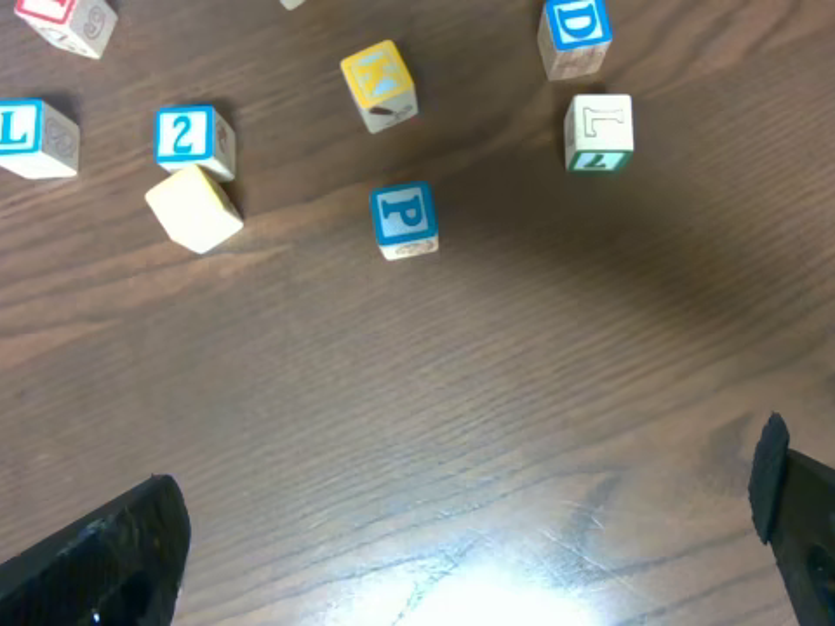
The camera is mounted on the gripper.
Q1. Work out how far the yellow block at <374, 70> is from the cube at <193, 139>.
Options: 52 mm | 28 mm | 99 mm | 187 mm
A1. 99 mm

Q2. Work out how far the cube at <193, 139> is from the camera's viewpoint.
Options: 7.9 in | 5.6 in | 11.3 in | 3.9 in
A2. 11.3 in

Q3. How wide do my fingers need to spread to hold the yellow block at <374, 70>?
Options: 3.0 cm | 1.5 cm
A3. 3.0 cm

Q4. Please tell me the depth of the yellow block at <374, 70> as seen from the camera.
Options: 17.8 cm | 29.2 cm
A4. 29.2 cm

